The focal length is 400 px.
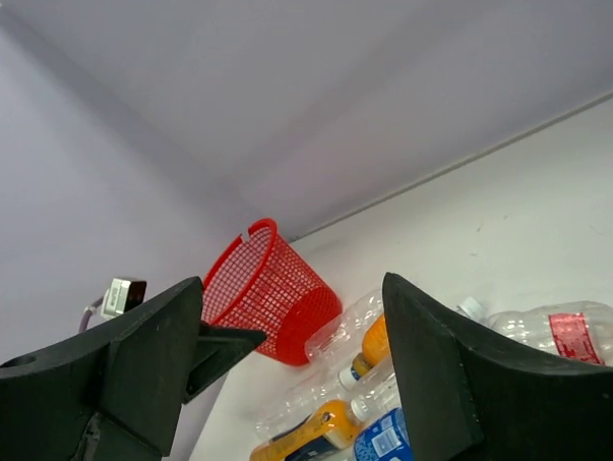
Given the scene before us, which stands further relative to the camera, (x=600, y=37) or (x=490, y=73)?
(x=490, y=73)

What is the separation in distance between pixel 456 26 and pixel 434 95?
0.127m

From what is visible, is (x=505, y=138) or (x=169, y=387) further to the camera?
(x=505, y=138)

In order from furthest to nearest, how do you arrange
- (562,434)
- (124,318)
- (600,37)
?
(600,37) → (124,318) → (562,434)

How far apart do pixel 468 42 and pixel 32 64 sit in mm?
955

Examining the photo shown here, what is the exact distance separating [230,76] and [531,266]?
0.700 metres

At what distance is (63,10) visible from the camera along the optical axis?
0.900 meters

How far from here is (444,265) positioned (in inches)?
25.85

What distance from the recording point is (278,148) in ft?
3.275

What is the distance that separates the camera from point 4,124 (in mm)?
859

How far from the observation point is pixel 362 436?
0.484 meters

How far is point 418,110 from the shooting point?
31.01 inches

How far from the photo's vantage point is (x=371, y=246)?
2.830 feet

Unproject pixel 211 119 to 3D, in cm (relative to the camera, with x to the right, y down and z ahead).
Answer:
(-23.6, -27.6, 100.2)

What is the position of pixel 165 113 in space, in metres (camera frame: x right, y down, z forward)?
(-0.367, -0.303, 1.040)

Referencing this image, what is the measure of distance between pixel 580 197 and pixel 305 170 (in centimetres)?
62.3

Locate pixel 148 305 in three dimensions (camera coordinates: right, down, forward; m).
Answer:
(-0.045, 0.021, 0.114)

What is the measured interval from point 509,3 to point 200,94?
25.89 inches

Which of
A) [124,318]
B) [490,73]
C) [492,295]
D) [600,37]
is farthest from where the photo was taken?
[490,73]

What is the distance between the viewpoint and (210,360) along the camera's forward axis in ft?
1.361

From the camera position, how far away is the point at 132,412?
9.1 cm

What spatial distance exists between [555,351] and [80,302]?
86.4cm

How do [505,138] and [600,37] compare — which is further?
[505,138]
